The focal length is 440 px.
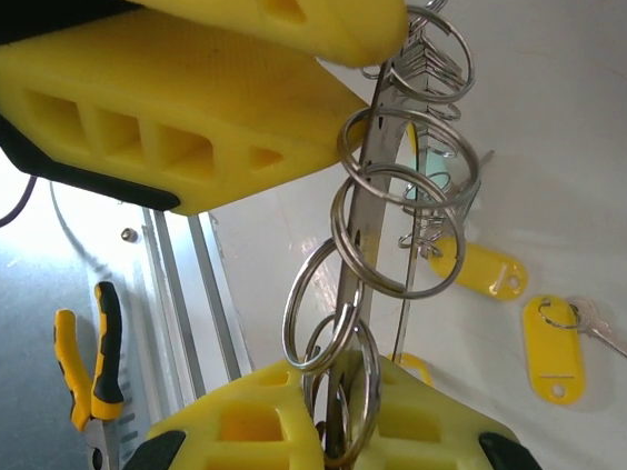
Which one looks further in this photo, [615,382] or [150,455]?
[615,382]

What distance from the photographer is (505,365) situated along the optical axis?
0.208m

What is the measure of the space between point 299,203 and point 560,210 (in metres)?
0.149

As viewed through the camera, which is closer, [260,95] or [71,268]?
[260,95]

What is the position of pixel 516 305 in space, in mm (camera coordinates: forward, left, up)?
(211, -100, -34)

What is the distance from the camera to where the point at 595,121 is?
0.695ft

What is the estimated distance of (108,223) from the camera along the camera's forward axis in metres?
0.363

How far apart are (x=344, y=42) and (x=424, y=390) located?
0.058m

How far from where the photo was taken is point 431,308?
9.04 inches

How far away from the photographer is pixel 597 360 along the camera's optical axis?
0.629 ft

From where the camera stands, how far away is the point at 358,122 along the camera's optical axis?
0.253 ft

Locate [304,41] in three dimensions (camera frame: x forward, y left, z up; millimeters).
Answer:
(56, 1, 25)

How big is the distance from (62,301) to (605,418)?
382mm

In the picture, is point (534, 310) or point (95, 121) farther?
point (534, 310)

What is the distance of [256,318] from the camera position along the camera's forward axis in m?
0.278

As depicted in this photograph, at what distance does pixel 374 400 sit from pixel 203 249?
259 millimetres

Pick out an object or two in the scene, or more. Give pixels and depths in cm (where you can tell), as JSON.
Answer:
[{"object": "keys", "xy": [556, 349], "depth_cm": 19.8}, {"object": "keyring", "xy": [361, 239]}]

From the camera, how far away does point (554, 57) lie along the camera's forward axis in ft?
0.747
